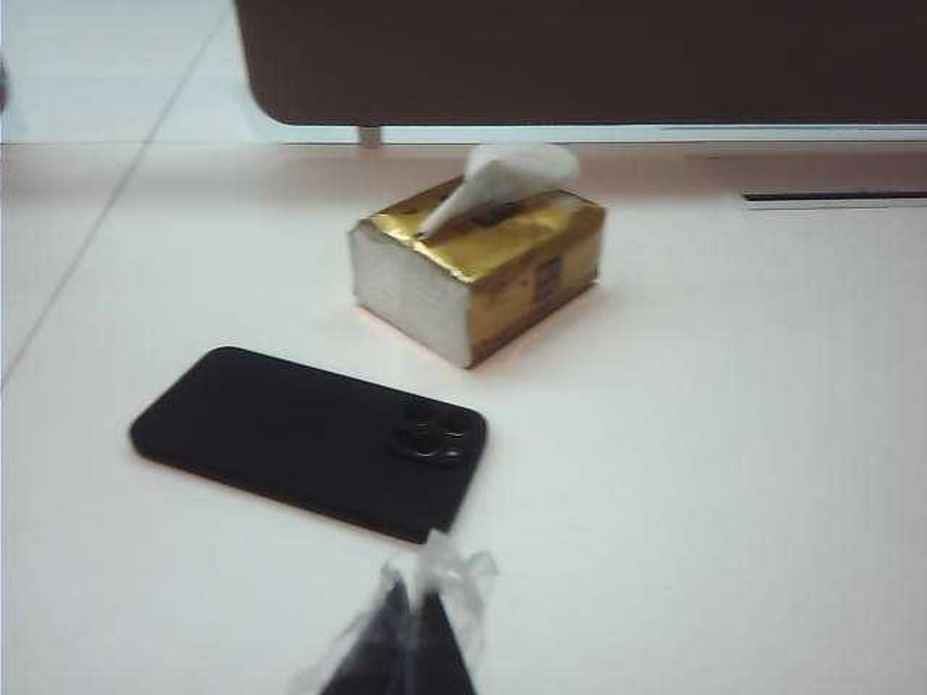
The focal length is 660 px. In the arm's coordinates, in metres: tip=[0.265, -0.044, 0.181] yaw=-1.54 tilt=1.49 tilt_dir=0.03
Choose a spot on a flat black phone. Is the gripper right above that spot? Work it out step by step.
Flat black phone: pixel (307, 437)
Where the gripper would land: below the picture
Gap right in the picture: about -0.070 m
Gap up in the picture: about 0.181 m
Picture right, in the arm's axes = (cos(yaw), sin(yaw)) = (cos(-1.54), sin(-1.54)) = (0.031, -1.000)
Picture up, in the arm's axes = (-sin(yaw), cos(yaw)) = (1.000, 0.031)
Move = gap right * picture right + gap up * picture up = -0.070 * (0.031, -1.000) + 0.181 * (1.000, 0.031) = (0.179, 0.076) m
Target = tip + move = (0.265, -0.044) + (0.179, 0.076) = (0.444, 0.032) m
Length of the move = sqrt(0.179^2 + 0.076^2) = 0.194 m
Lined up (within 0.02 m)? 0.194 >= 0.02, so no
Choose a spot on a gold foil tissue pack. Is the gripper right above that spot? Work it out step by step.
Gold foil tissue pack: pixel (478, 268)
Where the gripper would land: below the picture
Gap right in the picture: about 0.009 m
Gap up in the picture: about 0.260 m
Picture right, in the arm's axes = (cos(yaw), sin(yaw)) = (cos(-1.54), sin(-1.54)) = (0.031, -1.000)
Picture up, in the arm's axes = (-sin(yaw), cos(yaw)) = (1.000, 0.031)
Move = gap right * picture right + gap up * picture up = 0.009 * (0.031, -1.000) + 0.260 * (1.000, 0.031) = (0.260, -0.001) m
Target = tip + move = (0.265, -0.044) + (0.260, -0.001) = (0.525, -0.045) m
Length of the move = sqrt(0.260^2 + (-0.001)^2) = 0.260 m
Lined up (within 0.02 m)? 0.260 >= 0.02, so no
